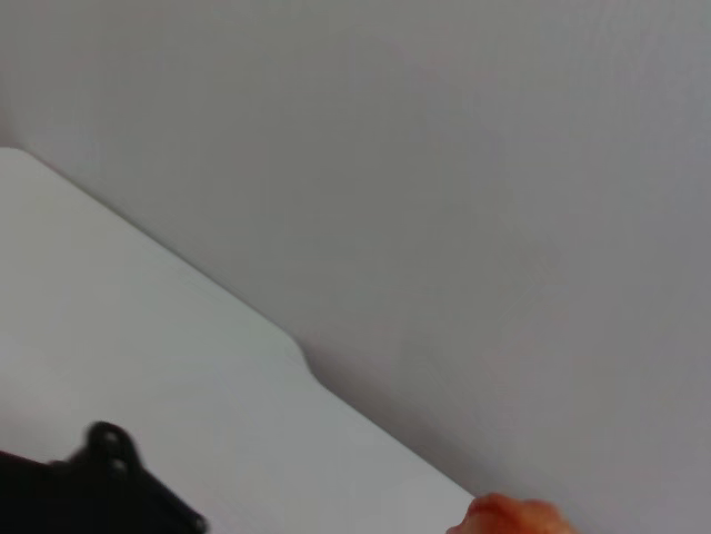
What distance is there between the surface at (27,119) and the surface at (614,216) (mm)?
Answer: About 540 mm
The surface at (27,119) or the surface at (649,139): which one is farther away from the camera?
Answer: The surface at (27,119)
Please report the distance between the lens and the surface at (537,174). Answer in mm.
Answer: About 365 mm
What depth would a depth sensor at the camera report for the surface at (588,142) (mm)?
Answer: About 344 mm
